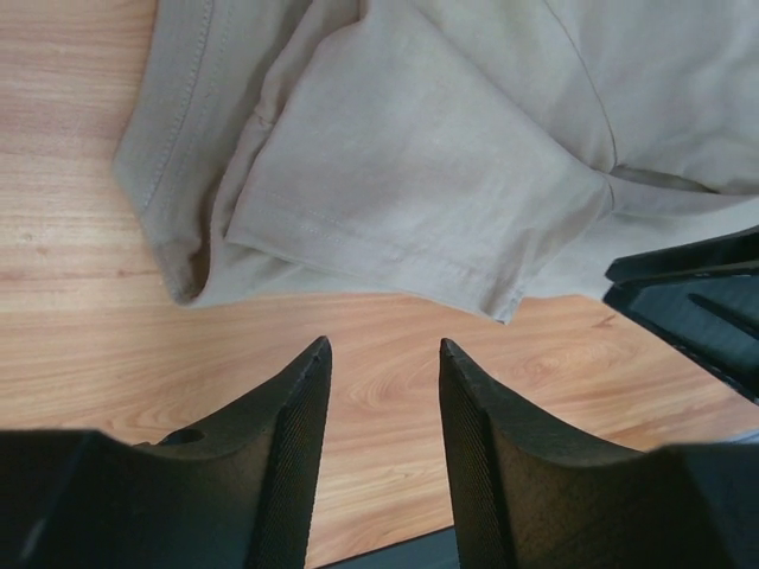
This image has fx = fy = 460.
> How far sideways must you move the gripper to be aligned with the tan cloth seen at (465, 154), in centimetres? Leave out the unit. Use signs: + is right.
3.9
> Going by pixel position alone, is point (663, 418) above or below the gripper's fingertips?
below
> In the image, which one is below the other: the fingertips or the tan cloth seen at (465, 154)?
the fingertips
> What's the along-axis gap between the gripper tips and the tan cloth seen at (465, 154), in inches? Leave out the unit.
4.6
